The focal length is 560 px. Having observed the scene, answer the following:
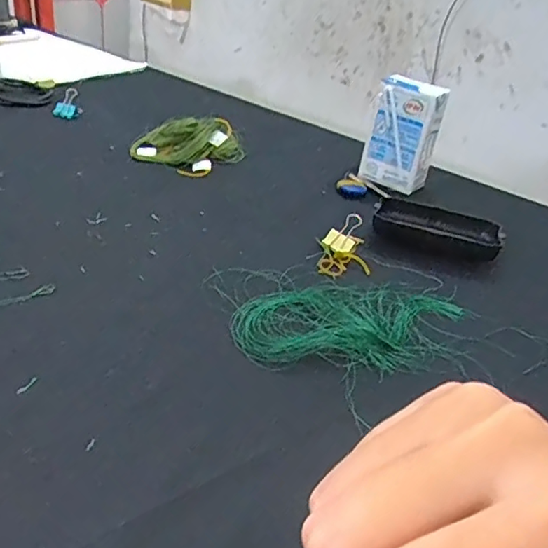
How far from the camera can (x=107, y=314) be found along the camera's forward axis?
37.5 centimetres

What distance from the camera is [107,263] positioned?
1.392ft

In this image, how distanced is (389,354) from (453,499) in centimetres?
26.1

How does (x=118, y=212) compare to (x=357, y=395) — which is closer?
(x=357, y=395)

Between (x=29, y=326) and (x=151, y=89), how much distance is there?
49.4 cm

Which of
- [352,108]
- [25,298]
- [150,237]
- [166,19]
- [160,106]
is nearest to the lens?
[25,298]

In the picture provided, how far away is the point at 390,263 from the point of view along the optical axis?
1.539ft

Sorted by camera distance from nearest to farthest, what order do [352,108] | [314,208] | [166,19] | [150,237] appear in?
[150,237]
[314,208]
[352,108]
[166,19]

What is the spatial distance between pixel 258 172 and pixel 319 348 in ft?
0.902

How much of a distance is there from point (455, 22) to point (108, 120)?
76.0 centimetres

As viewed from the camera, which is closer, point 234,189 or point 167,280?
point 167,280

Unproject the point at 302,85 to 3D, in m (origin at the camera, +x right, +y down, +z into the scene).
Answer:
(0.075, -0.502, 1.483)

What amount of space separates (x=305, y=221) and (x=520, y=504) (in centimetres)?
40.6

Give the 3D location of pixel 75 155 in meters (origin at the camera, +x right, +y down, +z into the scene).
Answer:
(-0.205, -0.122, 0.576)

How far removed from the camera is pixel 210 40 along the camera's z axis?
5.358 feet

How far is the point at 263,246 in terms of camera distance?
18.39 inches

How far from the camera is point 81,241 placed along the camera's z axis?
44.4 centimetres

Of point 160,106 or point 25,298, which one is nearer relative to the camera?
point 25,298

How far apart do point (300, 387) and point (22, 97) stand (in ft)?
1.804

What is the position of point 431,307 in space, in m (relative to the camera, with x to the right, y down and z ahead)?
(0.118, 0.025, 0.419)

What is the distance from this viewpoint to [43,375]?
1.048ft

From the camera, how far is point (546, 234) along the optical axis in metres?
0.566

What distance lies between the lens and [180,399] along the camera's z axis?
322 mm
